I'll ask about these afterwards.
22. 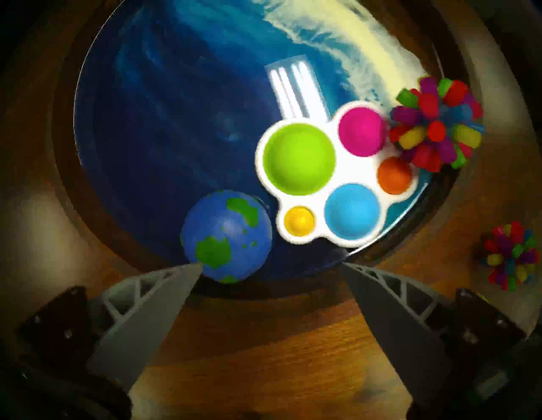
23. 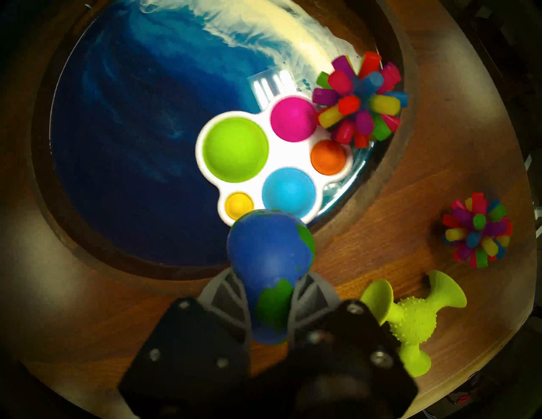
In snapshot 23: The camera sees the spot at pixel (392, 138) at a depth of 16 cm.
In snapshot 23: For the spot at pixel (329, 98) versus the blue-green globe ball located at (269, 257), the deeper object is the spot at pixel (329, 98).
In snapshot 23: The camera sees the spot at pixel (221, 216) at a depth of 19 cm.
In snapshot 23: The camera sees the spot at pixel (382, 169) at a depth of 16 cm.
